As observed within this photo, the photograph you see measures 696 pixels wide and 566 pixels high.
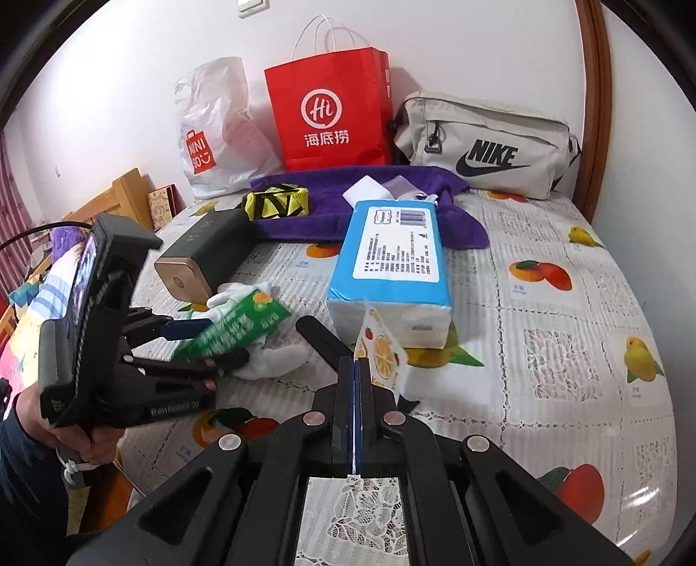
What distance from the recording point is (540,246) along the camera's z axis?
298 mm

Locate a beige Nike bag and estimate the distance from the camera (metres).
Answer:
[487, 144], 0.374 metres

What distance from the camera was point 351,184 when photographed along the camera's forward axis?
473mm

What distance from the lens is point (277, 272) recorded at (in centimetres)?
31.2

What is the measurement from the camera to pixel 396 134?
46.9 centimetres

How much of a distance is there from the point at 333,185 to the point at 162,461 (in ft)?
1.617

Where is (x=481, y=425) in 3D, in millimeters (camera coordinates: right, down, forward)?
(90, 91, 157)

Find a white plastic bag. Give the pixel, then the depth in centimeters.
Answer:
[218,131], 41.9 centimeters

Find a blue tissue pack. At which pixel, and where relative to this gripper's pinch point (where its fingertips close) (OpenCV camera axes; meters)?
(392, 270), offset (0.028, -0.055, 0.069)

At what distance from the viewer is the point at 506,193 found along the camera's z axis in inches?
16.66

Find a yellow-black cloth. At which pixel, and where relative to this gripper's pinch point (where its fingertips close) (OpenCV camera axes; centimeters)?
[276, 203], offset (-12.1, -18.1, 26.1)

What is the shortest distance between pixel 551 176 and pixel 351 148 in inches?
15.87

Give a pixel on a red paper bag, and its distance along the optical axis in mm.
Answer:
(331,113), 429 mm

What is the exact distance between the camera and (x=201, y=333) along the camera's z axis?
22.0cm

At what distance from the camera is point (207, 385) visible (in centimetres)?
14.6

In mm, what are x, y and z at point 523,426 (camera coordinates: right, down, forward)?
(123, 94, 148)

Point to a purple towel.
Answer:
[325, 200]

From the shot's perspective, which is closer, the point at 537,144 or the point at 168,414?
the point at 168,414

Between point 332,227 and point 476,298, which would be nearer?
point 476,298

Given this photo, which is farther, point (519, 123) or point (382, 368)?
point (519, 123)

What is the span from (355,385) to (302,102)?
21.18 inches

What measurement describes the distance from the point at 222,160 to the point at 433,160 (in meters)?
0.432

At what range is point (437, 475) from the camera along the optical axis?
2.08 inches
